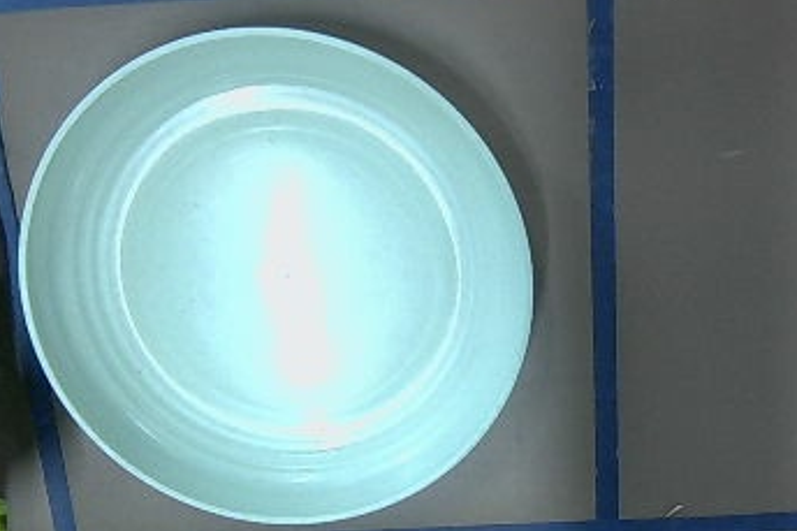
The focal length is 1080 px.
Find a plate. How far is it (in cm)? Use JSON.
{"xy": [276, 258], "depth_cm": 42.8}
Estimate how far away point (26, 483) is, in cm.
46.8
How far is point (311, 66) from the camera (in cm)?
39.3
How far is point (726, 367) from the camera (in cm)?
45.0
